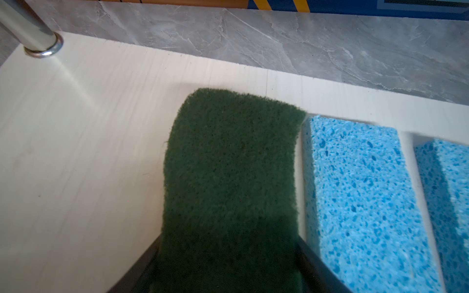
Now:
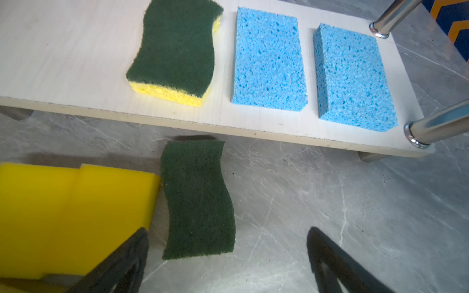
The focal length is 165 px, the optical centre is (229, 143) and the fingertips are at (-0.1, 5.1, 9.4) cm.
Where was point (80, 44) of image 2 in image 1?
[83, 193]
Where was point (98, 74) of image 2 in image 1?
[105, 256]
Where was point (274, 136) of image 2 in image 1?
out of view
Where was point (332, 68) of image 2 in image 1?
out of view
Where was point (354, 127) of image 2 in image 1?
out of view
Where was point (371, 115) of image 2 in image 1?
out of view
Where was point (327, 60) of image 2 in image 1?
[463, 220]
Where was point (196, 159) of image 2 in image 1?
out of view
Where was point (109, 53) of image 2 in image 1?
[122, 215]
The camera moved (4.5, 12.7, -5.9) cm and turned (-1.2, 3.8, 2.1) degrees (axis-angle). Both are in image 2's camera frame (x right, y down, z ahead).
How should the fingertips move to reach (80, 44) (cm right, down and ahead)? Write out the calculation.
In image 1: (83, 193)
Lens distortion: small
Corrected for the turn = (83, 193) rotated by (1.2, -3.8, -2.1) degrees = (65, 198)
Disparity in y = 198 - 44 = 154 px
Pixels from centre = 198 - 143 = 55 px
Depth = (focal length · move down - pixels from centre · move ahead) / disparity = (165 · 12.7 - 55 · (-5.9)) / 154 = (2095.5 - (-324.5)) / 154 = 2420 / 154 = 15.7 cm
Right of the camera ≈ -14.2 cm
Down from the camera ≈ -8.9 cm
Offset = (right, down, depth) - fingertips = (-14.2, -8.9, 15.7) - (-0.1, 5.1, 9.4) = (-14.1, -14.0, 6.3) cm
If I closed now, would that point be between the fingertips? no
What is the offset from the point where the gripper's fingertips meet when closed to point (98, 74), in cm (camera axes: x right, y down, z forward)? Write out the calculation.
In image 1: (105, 256)
Lens distortion: small
Corrected for the turn = (105, 256) rotated by (1.2, -3.8, -2.1) degrees = (93, 262)
Disparity in y = 262 - 74 = 188 px
Pixels from centre = 262 - 143 = 119 px
Depth = (focal length · move down - pixels from centre · move ahead) / disparity = (165 · 12.7 - 119 · (-5.9)) / 188 = (2095.5 - (-702.1)) / 188 = 2797.6 / 188 = 14.9 cm
Right of the camera ≈ -11.9 cm
Down from the camera ≈ -5.8 cm
Offset = (right, down, depth) - fingertips = (-11.9, -5.8, 14.9) - (-0.1, 5.1, 9.4) = (-11.8, -10.9, 5.5) cm
If I closed now, would that point be between the fingertips? no
